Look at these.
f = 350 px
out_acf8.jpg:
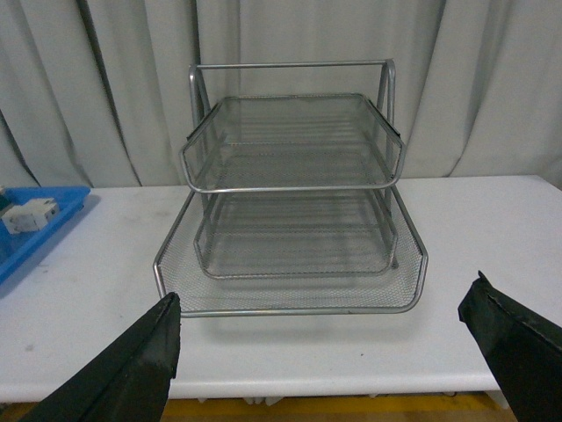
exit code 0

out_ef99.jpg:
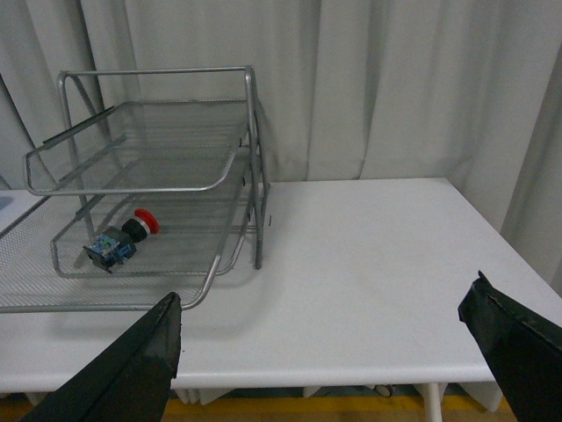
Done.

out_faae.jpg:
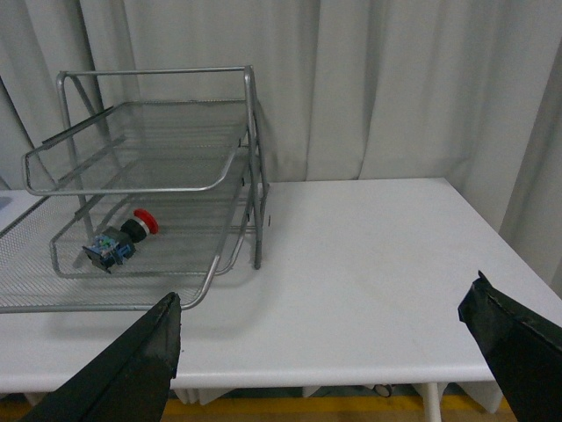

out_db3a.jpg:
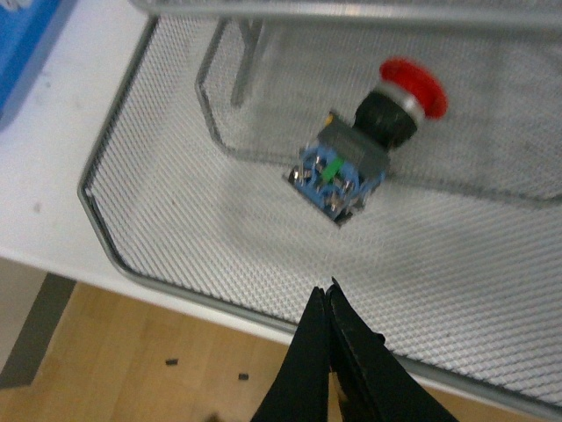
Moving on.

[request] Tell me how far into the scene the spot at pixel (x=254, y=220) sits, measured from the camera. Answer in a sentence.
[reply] The spot at pixel (x=254, y=220) is at a depth of 29 cm.
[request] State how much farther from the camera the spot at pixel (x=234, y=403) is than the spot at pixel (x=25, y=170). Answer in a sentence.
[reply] Subtracting the depth of the spot at pixel (x=25, y=170) from that of the spot at pixel (x=234, y=403) gives 56 cm.
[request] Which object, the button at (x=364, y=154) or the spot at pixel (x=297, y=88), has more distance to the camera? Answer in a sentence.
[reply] For the button at (x=364, y=154) versus the spot at pixel (x=297, y=88), the deeper object is the spot at pixel (x=297, y=88).
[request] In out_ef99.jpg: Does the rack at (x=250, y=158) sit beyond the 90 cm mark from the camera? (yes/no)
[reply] No
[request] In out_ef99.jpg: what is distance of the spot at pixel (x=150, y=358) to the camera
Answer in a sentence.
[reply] The estimated depth of the spot at pixel (x=150, y=358) from the camera is 8 cm.
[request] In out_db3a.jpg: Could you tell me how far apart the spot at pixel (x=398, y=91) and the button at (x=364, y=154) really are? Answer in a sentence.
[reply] The actual distance between the spot at pixel (x=398, y=91) and the button at (x=364, y=154) is close to 3 cm.
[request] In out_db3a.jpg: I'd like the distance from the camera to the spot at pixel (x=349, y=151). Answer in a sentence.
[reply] The camera sees the spot at pixel (x=349, y=151) at a depth of 17 cm.
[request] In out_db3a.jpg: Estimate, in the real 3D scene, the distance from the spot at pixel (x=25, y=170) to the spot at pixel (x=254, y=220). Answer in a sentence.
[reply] In the real scene, the spot at pixel (x=25, y=170) and the spot at pixel (x=254, y=220) are separated by 24 cm, point to point.
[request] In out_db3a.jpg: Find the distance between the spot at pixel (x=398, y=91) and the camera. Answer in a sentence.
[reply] From where the picture was taken, the spot at pixel (x=398, y=91) is about 17 cm away.
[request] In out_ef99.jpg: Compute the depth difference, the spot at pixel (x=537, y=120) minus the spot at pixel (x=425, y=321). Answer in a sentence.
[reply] With the spot at pixel (x=425, y=321) set to zero depth, the spot at pixel (x=537, y=120) sits at 22 cm.
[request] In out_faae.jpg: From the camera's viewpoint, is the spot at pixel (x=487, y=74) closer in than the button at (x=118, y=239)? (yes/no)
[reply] No
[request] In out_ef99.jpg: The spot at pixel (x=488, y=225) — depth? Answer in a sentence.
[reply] Relative to the camera, the spot at pixel (x=488, y=225) sits at a depth of 61 cm.
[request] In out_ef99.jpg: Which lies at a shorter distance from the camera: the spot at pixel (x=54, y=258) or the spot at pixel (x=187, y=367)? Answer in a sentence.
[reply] Between the spot at pixel (x=54, y=258) and the spot at pixel (x=187, y=367), the one more in the foreground is the spot at pixel (x=187, y=367).
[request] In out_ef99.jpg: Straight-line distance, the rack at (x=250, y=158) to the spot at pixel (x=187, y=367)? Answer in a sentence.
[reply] Going straight from the rack at (x=250, y=158) to the spot at pixel (x=187, y=367) covers 30 cm.
